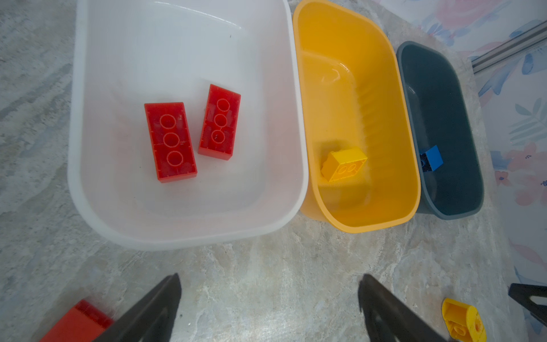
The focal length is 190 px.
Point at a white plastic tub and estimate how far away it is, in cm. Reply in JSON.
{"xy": [152, 52], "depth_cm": 19.5}
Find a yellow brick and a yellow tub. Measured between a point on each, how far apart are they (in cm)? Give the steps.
Yellow brick: at (344, 163), depth: about 22.8 cm
Yellow tub: at (354, 103), depth: about 30.2 cm
Difference in the image plane: about 10.2 cm
Depth difference = 30.2 - 22.8 = 7.4 cm
Straight-line distance = sqrt(difference in the image plane^2 + depth difference^2) = sqrt(10.2^2 + 7.4^2) = 12.6 cm
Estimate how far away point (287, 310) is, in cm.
21.3
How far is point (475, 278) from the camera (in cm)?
37.3
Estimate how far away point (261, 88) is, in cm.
23.5
